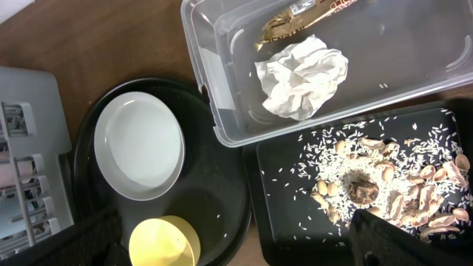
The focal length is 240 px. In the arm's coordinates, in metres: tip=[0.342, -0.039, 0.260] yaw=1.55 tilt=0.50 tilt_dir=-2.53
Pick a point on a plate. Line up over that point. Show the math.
Plate: pixel (138, 139)
Where the gripper would land: (290, 151)
Offset right in the picture ≈ -0.266 m
Offset up in the picture ≈ 0.010 m
Picture right, in the arm's axes = (cos(yaw), sin(yaw)) = (cos(1.55), sin(1.55)) = (0.021, 1.000)
Picture up, in the arm's axes = (-sin(yaw), cos(yaw)) = (-1.000, 0.021)
Move = offset right · picture right + offset up · picture up = -0.266 · (0.021, 1.000) + 0.010 · (-1.000, 0.021) = (-0.016, -0.266) m
Target = tip + move = (0.342, -0.039) + (-0.016, -0.266) = (0.326, -0.305) m
Distance to move = √((-0.016)² + (-0.266)²) = 0.266 m
Lined up before the move (within 0.02 m)? 0.266 ≥ 0.02, so no
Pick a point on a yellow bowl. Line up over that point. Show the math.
Yellow bowl: pixel (165, 244)
Where the gripper would land: (290, 151)
Offset right in the picture ≈ -0.212 m
Offset up in the picture ≈ -0.173 m
Picture right, in the arm's axes = (cos(yaw), sin(yaw)) = (cos(1.55), sin(1.55)) = (0.021, 1.000)
Picture up, in the arm's axes = (-sin(yaw), cos(yaw)) = (-1.000, 0.021)
Move = offset right · picture right + offset up · picture up = -0.212 · (0.021, 1.000) + (-0.173) · (-1.000, 0.021) = (0.169, -0.216) m
Target = tip + move = (0.342, -0.039) + (0.169, -0.216) = (0.511, -0.255) m
Distance to move = √(0.169² + (-0.216)²) = 0.274 m
Lined up before the move (within 0.02 m)? 0.274 ≥ 0.02, so no
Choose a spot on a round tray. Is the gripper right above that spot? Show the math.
Round tray: pixel (205, 199)
Where the gripper would land: (290, 151)
Offset right in the picture ≈ -0.135 m
Offset up in the picture ≈ -0.085 m
Picture right, in the arm's axes = (cos(yaw), sin(yaw)) = (cos(1.55), sin(1.55)) = (0.021, 1.000)
Picture up, in the arm's axes = (-sin(yaw), cos(yaw)) = (-1.000, 0.021)
Move = offset right · picture right + offset up · picture up = -0.135 · (0.021, 1.000) + (-0.085) · (-1.000, 0.021) = (0.082, -0.137) m
Target = tip + move = (0.342, -0.039) + (0.082, -0.137) = (0.424, -0.176) m
Distance to move = √(0.082² + (-0.137)²) = 0.160 m
Lined up (within 0.02 m)? 0.160 ≥ 0.02, so no
